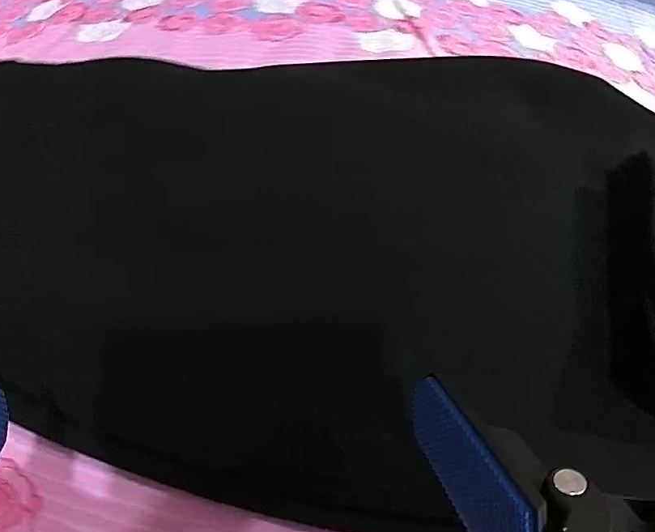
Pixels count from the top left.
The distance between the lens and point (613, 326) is 16.0 centimetres.
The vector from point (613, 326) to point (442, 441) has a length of 9.7 centimetres.
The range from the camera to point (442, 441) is 10.6 centimetres.
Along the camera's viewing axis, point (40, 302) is 14.6 centimetres out.
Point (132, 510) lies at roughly 13.5 centimetres from the camera.
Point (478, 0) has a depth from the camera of 34.8 centimetres.
